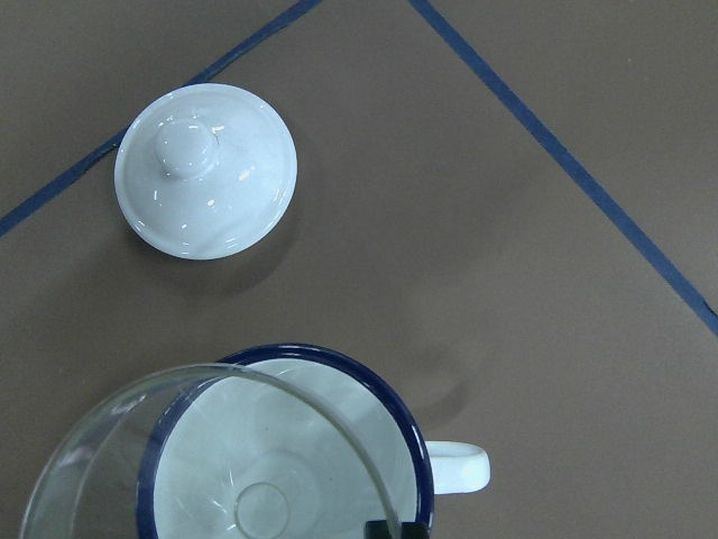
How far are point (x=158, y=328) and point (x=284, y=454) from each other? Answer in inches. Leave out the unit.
5.2
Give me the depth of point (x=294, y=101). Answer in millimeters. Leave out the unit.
323
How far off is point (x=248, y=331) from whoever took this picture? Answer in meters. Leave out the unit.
0.299
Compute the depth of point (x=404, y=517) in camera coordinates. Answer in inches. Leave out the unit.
7.6
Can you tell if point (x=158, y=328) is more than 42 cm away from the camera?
no
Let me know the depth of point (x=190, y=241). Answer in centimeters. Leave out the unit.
29.2
